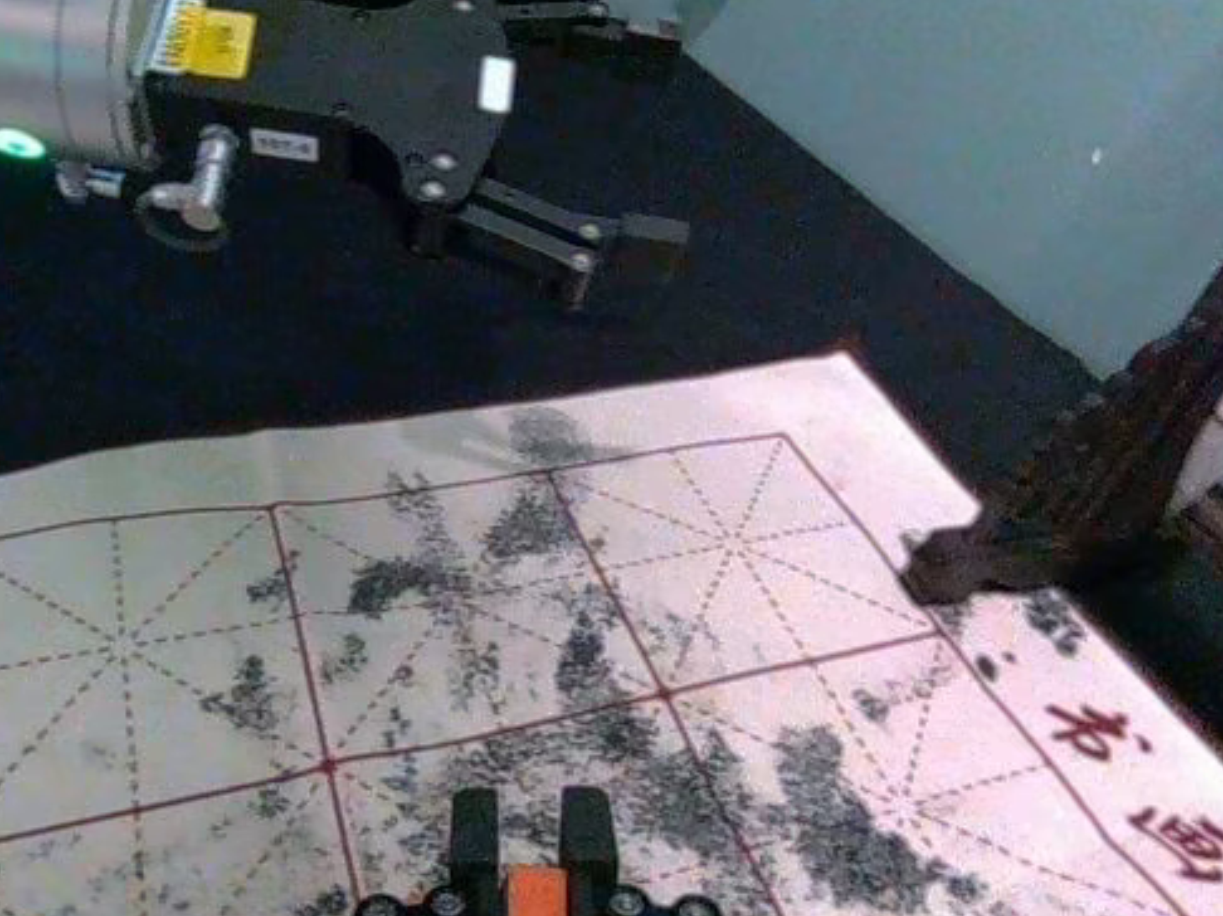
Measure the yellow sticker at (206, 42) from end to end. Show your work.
Real size ≈ 2.1 cm
Edge pixels: (173, 38), (251, 48)
Apparent size = √((251 − 173)² + (48 − 38)²) = 79 px
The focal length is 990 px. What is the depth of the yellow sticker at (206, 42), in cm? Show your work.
Distance from the camera = focal length × real size / apparent size = 990 × 2.1 / 79 = 26.3 cm
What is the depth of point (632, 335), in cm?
41.9
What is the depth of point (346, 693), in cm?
27.8
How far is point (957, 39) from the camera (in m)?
0.465
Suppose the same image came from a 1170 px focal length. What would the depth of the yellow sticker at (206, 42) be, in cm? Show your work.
Distance from the camera = focal length × real size / apparent size = 1170 × 2.1 / 79 = 31.1 cm
